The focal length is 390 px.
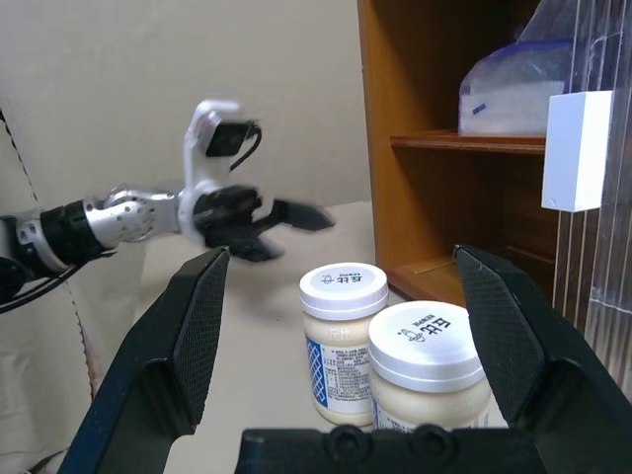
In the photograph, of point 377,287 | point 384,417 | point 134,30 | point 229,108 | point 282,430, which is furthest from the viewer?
point 134,30

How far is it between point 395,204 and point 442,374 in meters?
0.253

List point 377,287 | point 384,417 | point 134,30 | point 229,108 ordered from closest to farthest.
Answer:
point 384,417 < point 377,287 < point 229,108 < point 134,30

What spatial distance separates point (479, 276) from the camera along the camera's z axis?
9.4cm

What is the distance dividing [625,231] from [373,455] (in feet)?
0.660

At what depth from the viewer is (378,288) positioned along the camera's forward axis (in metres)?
0.237

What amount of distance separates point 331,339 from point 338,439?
0.590 feet

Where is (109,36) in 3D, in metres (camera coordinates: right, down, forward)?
(-0.449, -0.447, 0.850)

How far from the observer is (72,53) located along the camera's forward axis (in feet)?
2.746

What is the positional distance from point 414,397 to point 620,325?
123 mm

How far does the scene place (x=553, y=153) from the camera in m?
0.198

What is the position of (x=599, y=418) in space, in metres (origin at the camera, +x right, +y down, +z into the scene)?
(0.046, 0.029, 0.061)

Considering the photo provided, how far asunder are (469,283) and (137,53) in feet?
3.244

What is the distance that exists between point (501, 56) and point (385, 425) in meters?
0.262

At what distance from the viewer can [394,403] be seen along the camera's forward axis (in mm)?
179

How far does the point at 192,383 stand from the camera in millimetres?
75

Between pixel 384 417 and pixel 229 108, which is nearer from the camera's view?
pixel 384 417

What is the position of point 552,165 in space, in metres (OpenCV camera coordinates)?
(0.125, -0.037, 0.199)

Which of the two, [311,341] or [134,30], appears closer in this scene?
[311,341]

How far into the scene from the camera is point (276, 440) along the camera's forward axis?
0.197 ft

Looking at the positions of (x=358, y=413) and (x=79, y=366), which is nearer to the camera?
(x=358, y=413)

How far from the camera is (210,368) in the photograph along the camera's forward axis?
0.288 ft

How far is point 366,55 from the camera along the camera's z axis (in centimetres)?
36.0
